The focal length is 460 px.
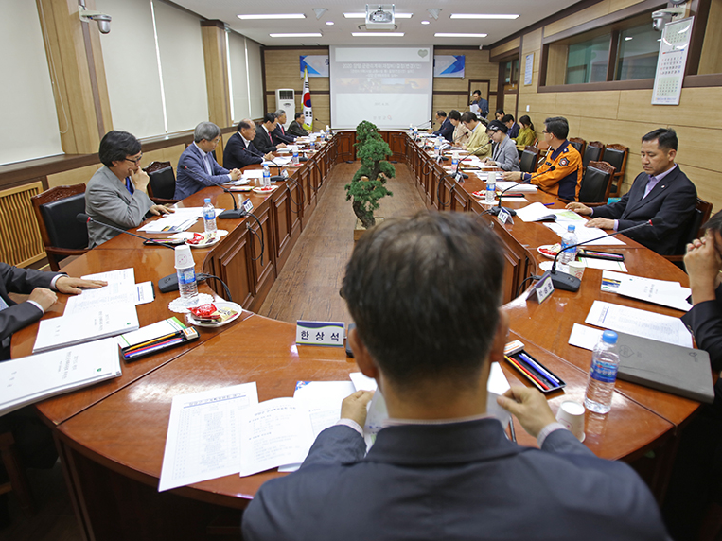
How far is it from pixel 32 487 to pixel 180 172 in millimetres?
2779

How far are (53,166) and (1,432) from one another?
3.54 meters

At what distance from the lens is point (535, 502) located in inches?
19.2

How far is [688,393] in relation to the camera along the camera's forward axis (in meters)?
1.10

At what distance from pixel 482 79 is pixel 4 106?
10.5 metres

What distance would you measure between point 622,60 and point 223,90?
6.68 m

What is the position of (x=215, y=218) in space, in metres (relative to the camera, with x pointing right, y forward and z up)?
(-0.80, 2.54, 0.28)

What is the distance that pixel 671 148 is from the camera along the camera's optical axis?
8.48 feet

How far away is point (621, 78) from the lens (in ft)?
19.6

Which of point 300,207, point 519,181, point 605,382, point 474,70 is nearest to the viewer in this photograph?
point 605,382

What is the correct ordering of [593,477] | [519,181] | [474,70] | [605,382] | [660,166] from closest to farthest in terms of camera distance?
[593,477], [605,382], [660,166], [519,181], [474,70]

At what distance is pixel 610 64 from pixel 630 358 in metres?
6.36

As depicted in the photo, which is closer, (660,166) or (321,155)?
(660,166)

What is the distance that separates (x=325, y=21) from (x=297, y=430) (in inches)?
344

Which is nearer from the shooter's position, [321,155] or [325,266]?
[325,266]

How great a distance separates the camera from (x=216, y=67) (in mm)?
8580

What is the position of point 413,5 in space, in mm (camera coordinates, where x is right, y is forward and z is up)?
(771, 6776, 3922)

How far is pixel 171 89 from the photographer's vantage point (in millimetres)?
7245

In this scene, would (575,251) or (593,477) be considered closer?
(593,477)

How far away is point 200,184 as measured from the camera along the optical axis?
3.97 meters

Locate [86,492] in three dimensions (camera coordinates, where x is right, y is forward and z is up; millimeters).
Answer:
(-697, 1182, -564)

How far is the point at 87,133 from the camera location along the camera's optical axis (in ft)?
15.3

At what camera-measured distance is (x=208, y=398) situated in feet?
3.73
